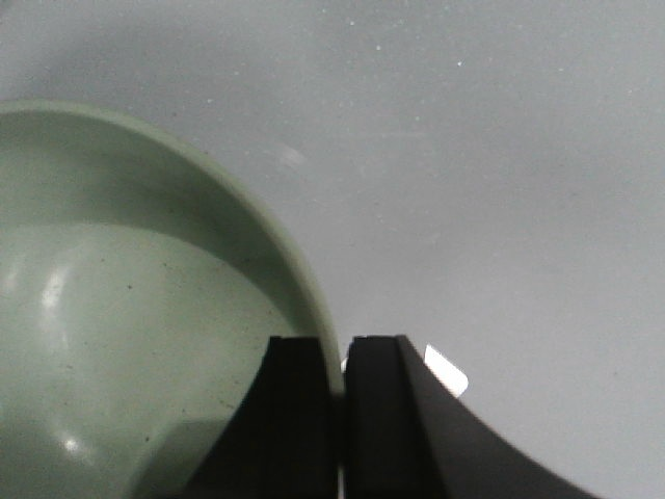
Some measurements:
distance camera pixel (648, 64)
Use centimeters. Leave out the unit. 15
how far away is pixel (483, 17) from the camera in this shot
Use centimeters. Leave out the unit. 16
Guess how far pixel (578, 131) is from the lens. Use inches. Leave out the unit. 6
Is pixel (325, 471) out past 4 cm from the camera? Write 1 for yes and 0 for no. 1
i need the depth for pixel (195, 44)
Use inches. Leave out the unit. 6
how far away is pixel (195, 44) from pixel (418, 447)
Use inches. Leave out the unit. 5
